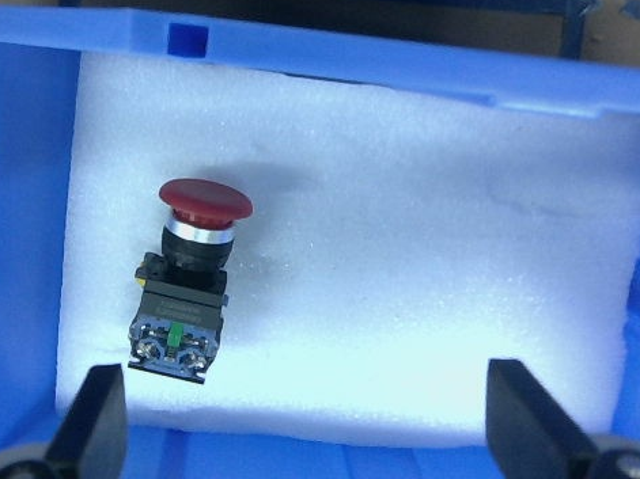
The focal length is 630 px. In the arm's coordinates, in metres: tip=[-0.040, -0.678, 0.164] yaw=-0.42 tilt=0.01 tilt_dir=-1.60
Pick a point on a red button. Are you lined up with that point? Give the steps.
Red button: at (204, 204)
Spot straight below the gripper: (281, 253)
Offset right in the picture ≈ -0.031 m
Offset up in the picture ≈ 0.029 m
Picture right, in the arm's axes = (cos(yaw), sin(yaw)) = (cos(-0.42), sin(-0.42)) = (0.913, -0.408)
Picture up, in the arm's axes = (-sin(yaw), cos(yaw)) = (0.408, 0.913)
Move = offset right × picture right + offset up × picture up = -0.031 × (0.913, -0.408) + 0.029 × (0.408, 0.913) = (-0.016, 0.039) m
New position = tip + move = (-0.040, -0.678) + (-0.016, 0.039) = (-0.056, -0.639) m
Distance to move = √((-0.016)² + 0.039²) = 0.042 m
Lined up (within 0.02 m)? 0.042 ≥ 0.02, so no
